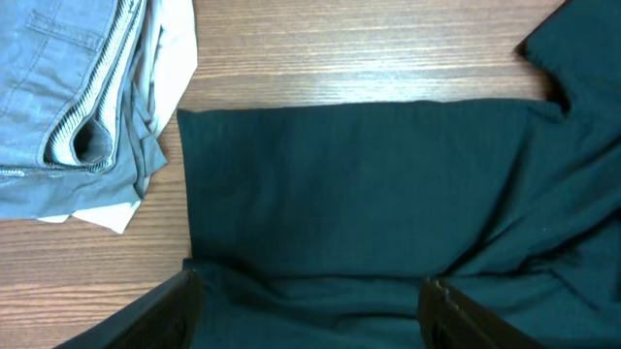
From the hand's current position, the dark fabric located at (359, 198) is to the right.
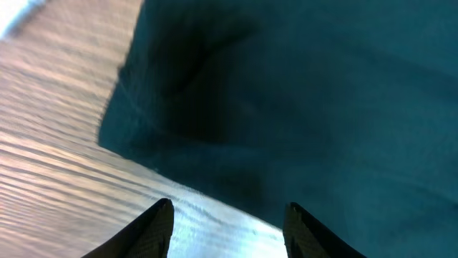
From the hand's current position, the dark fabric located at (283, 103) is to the right.
